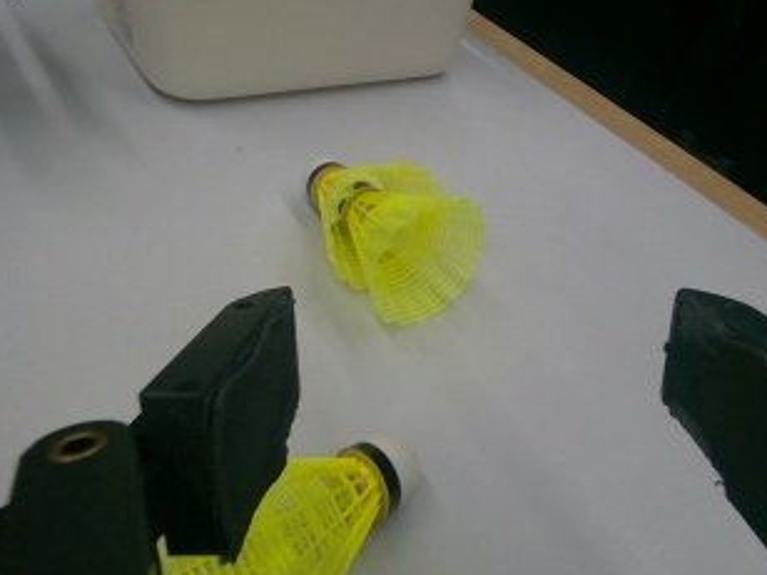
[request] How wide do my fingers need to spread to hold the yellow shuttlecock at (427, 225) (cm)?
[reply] The breadth of the yellow shuttlecock at (427, 225) is about 6 cm.
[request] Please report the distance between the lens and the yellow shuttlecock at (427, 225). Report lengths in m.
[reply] The yellow shuttlecock at (427, 225) is at a depth of 0.27 m.
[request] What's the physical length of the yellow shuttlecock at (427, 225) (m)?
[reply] The span of the yellow shuttlecock at (427, 225) along its longest direction is 0.10 m.
